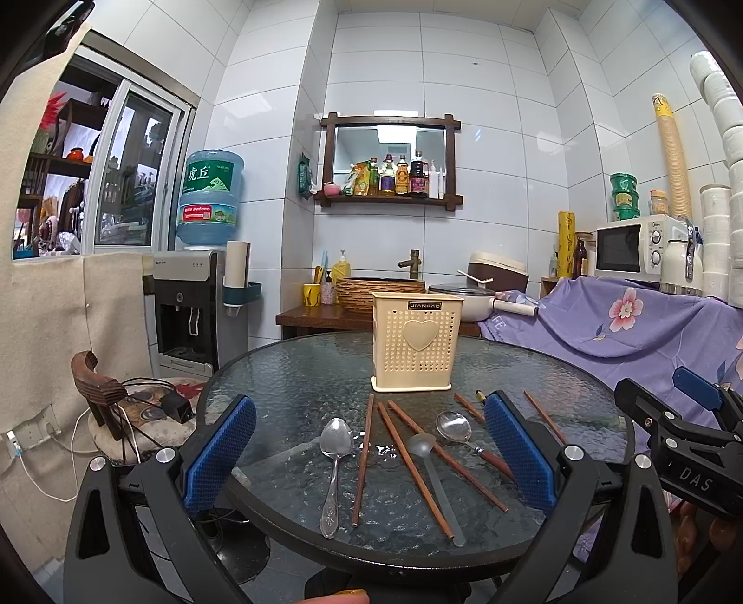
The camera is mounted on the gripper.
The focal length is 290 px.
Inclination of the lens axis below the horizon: 7°
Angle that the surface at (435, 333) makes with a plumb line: 4°
